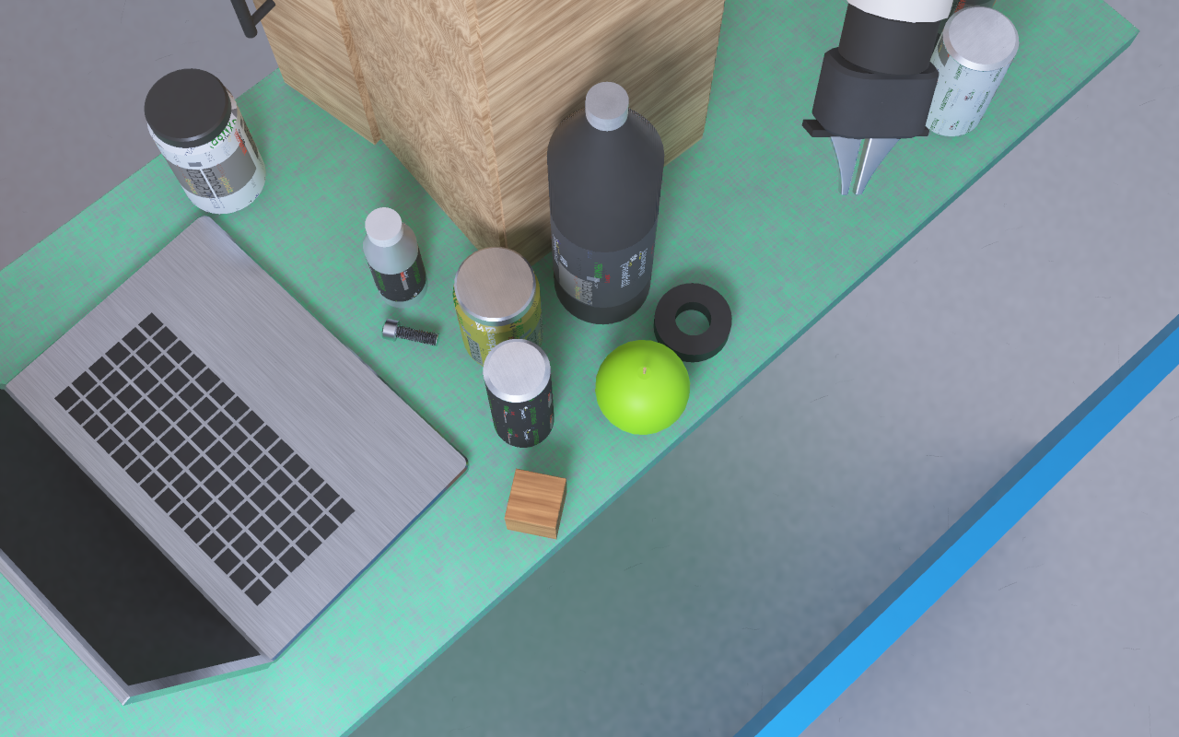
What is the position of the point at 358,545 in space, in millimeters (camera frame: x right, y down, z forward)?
(-194, 149, 1142)

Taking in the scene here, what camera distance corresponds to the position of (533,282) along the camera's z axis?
110.8 cm

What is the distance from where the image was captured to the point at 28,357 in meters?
1.211

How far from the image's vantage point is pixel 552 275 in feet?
4.063

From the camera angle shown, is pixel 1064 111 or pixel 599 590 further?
pixel 1064 111

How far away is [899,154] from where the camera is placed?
1.281 meters

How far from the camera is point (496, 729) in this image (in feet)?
6.391

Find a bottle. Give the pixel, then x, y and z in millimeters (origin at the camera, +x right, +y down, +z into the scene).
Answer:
[604, 206], at (11, -119, 1003)

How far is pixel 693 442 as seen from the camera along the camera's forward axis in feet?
6.866

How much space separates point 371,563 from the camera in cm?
113.8

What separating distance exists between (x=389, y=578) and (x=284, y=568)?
87 millimetres

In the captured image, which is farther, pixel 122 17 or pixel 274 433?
pixel 122 17

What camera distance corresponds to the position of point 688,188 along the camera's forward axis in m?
1.269

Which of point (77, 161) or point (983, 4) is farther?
point (77, 161)

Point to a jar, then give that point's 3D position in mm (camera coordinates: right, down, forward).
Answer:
(204,140), at (-322, -191, 1139)

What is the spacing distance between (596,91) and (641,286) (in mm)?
264

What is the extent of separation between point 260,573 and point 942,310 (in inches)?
53.36

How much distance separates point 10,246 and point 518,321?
140.7 cm

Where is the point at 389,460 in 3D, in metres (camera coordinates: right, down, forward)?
(-0.172, 0.079, 1.167)
